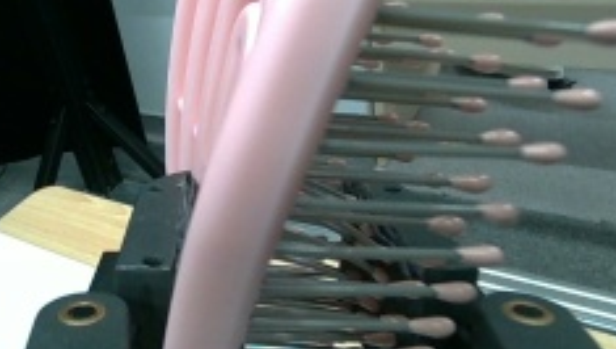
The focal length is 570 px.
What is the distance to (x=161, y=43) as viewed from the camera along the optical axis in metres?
1.613

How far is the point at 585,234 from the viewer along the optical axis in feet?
4.513

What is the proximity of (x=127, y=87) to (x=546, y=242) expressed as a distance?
3.528 feet

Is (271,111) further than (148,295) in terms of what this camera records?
No

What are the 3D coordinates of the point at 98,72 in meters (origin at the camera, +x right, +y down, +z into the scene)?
(-0.542, -0.266, 1.417)

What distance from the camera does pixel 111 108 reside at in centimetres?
149.7

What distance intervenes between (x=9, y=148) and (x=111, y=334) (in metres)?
1.627

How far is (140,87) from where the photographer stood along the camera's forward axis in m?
1.760

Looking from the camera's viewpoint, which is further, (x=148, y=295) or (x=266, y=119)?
(x=148, y=295)

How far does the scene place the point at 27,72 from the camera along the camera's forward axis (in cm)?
148.4

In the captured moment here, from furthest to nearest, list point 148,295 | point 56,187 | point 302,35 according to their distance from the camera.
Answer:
point 56,187, point 148,295, point 302,35

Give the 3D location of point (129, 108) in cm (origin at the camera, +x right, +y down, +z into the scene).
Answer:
(-48.0, -17.7, 148.8)

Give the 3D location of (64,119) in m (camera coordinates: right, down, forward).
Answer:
(-0.657, -0.150, 1.463)

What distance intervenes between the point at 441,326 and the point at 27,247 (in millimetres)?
480

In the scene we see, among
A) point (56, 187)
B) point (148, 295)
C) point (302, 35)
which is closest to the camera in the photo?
point (302, 35)

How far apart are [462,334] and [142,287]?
43 mm

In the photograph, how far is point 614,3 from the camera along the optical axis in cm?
120.1

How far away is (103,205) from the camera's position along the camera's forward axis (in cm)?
55.3

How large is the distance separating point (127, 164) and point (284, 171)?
65.65 inches

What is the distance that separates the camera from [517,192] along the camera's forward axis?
151.5cm

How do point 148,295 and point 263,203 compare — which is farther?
point 148,295

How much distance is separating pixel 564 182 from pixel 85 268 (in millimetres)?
1353

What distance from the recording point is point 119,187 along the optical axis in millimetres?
1651
